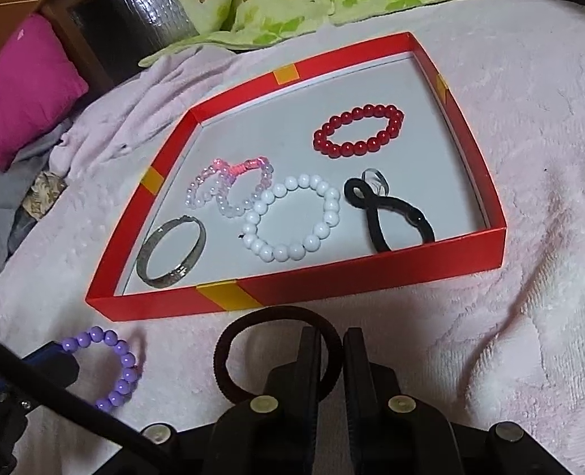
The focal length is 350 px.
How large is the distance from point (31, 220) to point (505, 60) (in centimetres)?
88.3

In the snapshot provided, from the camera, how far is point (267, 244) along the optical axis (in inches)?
8.26

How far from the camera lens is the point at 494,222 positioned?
0.14 meters

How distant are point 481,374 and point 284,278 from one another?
9.6 cm

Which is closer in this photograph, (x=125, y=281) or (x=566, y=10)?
(x=125, y=281)

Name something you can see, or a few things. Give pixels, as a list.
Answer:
- purple beaded bracelet [121, 371]
- silver metal open bangle [172, 258]
- magenta cushion [28, 91]
- dark brown elastic hair band [265, 328]
- red beaded bracelet [360, 130]
- white beaded bracelet [293, 218]

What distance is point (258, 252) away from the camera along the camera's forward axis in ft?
0.69

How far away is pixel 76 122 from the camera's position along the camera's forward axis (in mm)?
681

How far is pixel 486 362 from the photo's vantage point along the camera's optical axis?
11.3 centimetres

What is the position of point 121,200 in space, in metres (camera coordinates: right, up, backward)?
(-0.211, 0.046, -0.391)

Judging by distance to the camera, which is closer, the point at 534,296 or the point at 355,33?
the point at 534,296

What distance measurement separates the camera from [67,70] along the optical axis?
0.68 m

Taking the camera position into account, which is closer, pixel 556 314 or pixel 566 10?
pixel 556 314

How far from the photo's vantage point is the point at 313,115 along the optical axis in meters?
0.30

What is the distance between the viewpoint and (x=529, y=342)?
0.11 metres

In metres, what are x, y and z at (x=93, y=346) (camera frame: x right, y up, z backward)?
(-0.166, -0.087, -0.242)

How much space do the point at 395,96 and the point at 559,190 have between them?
6.21 inches

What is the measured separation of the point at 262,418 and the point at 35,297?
0.43 metres
